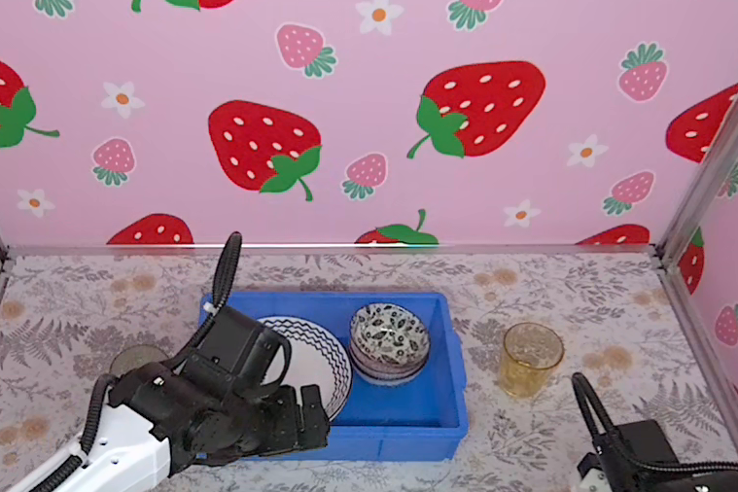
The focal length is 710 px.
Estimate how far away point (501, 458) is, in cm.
99.0
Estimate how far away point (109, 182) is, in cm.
117.5
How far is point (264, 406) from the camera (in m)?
0.712
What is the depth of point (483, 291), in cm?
119.2
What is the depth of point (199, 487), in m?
0.961
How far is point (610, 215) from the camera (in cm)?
123.5
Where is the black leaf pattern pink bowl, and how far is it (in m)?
(390, 343), 1.053 m
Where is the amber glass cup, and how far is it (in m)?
(532, 342), 1.001 m
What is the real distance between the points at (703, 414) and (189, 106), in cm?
88.6
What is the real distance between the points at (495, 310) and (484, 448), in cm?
26.1
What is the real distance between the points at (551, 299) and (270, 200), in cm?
49.7
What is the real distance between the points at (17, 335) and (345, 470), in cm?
56.1
